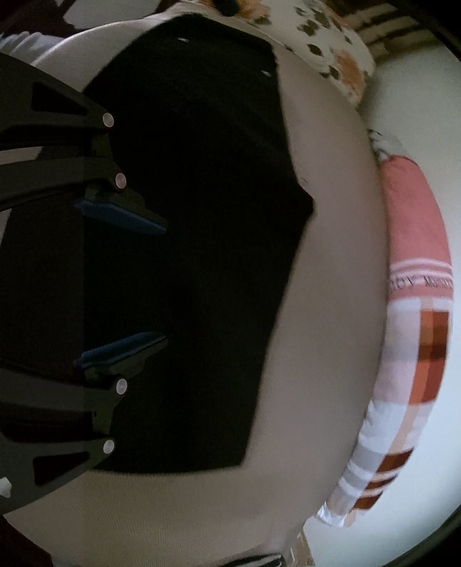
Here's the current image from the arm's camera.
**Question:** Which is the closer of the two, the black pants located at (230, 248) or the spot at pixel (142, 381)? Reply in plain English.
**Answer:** Closer: the spot at pixel (142, 381)

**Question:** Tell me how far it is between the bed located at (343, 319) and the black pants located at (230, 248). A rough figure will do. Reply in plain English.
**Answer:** Estimated: 19 centimeters.

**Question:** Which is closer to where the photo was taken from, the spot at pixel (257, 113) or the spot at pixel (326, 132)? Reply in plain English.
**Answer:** The spot at pixel (257, 113) is nearer.

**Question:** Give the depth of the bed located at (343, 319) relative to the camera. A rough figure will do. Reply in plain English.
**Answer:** The camera is 26 centimeters from the bed located at (343, 319).

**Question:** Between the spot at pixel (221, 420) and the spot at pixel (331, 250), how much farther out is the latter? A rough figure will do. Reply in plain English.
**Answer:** Depth difference is 9 centimeters.

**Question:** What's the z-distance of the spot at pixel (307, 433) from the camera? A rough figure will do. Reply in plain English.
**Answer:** Maybe 22 centimeters.

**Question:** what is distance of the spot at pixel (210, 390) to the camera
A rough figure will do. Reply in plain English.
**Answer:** About 15 centimeters.

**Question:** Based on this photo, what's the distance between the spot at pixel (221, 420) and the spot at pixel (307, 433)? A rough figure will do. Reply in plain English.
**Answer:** The distance is about 16 centimeters.

